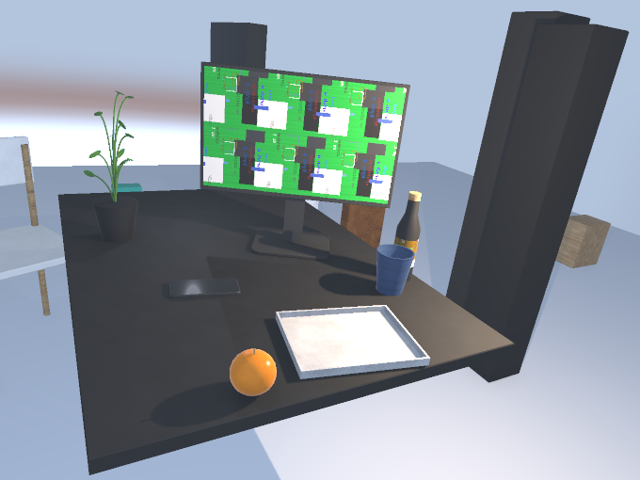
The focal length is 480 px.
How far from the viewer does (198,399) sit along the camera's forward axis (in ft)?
2.47

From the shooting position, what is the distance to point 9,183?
79.16 inches

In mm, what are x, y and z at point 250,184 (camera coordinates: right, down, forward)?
(-190, -151, 1318)

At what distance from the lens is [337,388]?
813 millimetres

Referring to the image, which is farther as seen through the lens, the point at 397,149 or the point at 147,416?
the point at 397,149

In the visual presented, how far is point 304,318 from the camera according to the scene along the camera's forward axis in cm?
101.0

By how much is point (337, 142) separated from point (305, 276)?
0.37 metres

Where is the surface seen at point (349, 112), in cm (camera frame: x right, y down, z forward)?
(7.7, -33.0, 124.7)

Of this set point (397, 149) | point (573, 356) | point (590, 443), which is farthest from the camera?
point (573, 356)

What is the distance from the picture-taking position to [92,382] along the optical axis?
76.3cm

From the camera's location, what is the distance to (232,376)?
0.75m

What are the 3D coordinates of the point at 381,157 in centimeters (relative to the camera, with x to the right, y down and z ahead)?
(16.6, -22.1, 128.9)

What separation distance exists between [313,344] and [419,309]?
310 mm

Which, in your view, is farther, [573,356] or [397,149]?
[573,356]

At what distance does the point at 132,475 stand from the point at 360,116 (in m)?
1.31

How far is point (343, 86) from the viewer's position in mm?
1224

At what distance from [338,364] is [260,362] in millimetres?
180

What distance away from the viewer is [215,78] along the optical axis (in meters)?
1.22

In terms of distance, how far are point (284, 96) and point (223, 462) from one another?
1.20 m

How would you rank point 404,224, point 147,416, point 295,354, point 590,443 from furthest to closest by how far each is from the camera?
point 590,443, point 404,224, point 295,354, point 147,416

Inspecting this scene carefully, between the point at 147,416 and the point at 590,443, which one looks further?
the point at 590,443

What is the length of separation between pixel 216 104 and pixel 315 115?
0.840ft

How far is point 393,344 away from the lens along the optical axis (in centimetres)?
95.1
